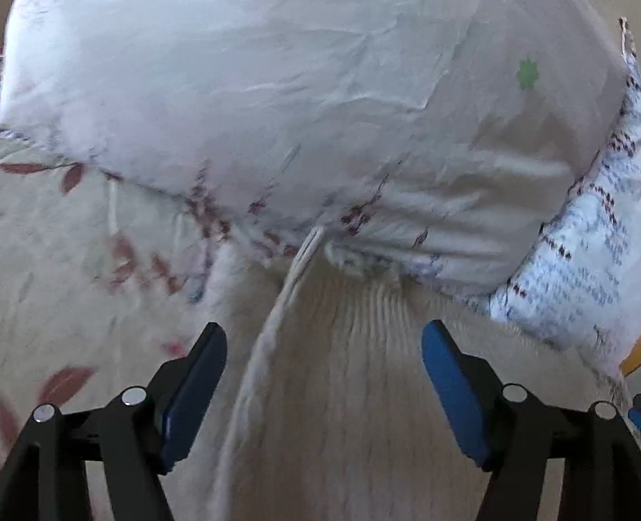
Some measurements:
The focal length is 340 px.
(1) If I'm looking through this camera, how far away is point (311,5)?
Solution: 13.3 cm
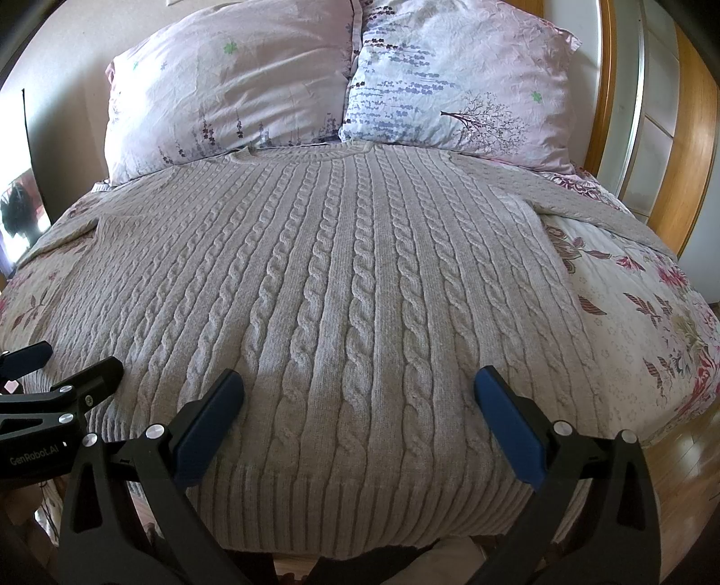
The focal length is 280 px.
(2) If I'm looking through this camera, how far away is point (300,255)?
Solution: 17.2 cm
